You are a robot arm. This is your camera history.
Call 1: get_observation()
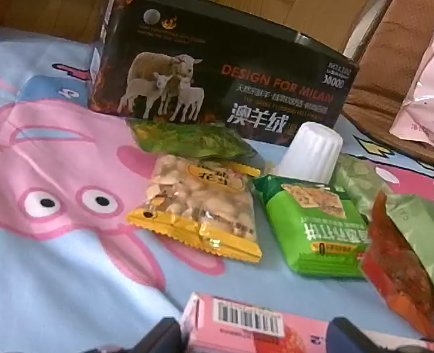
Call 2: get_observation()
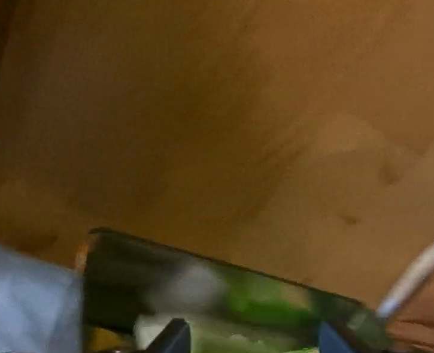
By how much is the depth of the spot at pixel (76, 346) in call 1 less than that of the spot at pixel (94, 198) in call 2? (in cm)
18.7 centimeters.
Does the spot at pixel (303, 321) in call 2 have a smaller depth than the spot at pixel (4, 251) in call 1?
No.
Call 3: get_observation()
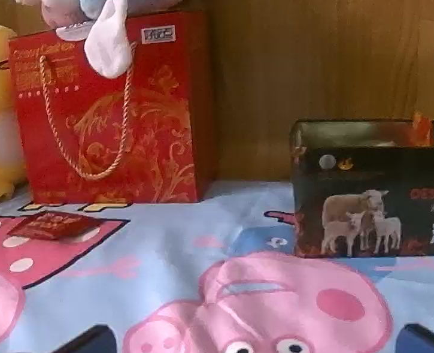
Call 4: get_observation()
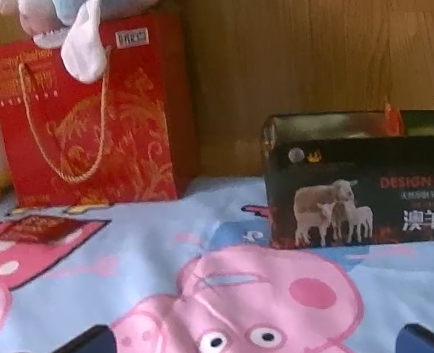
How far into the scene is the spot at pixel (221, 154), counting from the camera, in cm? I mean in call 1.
About 26.7 centimeters.
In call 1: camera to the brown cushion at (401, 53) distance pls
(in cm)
About 55.7 centimeters.
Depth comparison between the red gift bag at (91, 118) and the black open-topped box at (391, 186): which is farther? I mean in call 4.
The red gift bag.
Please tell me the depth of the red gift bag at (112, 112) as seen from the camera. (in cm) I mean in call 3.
About 44.6 centimeters.
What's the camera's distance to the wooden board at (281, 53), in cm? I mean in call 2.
About 29.1 centimeters.
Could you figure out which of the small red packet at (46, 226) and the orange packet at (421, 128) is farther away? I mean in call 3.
The small red packet.
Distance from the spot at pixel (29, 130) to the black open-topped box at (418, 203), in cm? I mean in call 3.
About 40.3 centimeters.
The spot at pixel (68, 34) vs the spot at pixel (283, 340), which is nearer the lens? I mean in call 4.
The spot at pixel (283, 340).
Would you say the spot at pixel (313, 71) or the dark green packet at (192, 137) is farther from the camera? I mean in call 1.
The spot at pixel (313, 71).
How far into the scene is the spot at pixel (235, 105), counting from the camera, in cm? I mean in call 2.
About 30.8 centimeters.
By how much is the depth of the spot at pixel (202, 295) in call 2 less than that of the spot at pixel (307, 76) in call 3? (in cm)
25.3 centimeters.
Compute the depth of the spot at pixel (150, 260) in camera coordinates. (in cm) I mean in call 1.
About 19.2 centimeters.
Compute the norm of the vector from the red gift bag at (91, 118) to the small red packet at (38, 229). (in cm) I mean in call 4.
About 12.5 centimeters.
